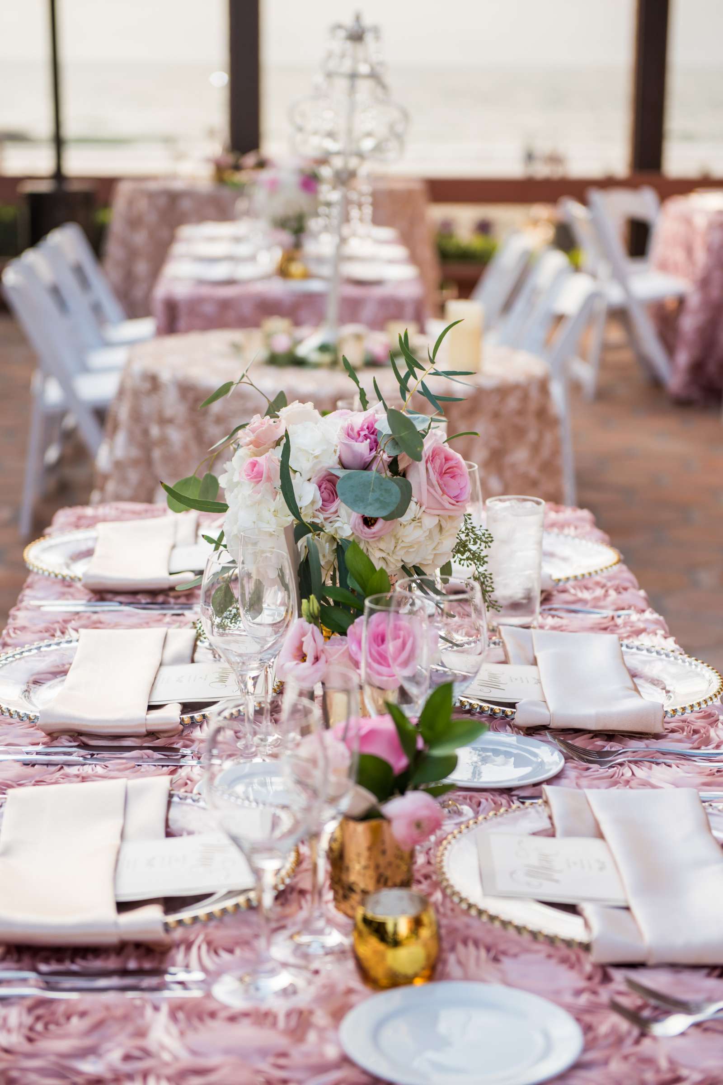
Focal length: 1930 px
How broad is the glass of ice water at (516, 556)?
About 6 centimeters
camera to the folded ivory napkin at (580, 682) distance pls
About 190 centimeters
Is the breadth of the wine glass at (265, 831) smaller than 3 centimeters? Reply YES or NO.
NO
Please compare the wine glass at (265, 831) and the glass of ice water at (516, 556) and say which is nearer to the camera.
The wine glass
What's the distance from my viewpoint to the menu card at (550, 868)?
About 157 centimeters
Please determine how far apart the folded ivory napkin at (580, 682) and the glass of ice water at (516, 556) are.
About 19 centimeters
Before the grasp: does the folded ivory napkin at (580, 682) fit within a 20 centimeters grip aperture? Reply YES or NO.
YES
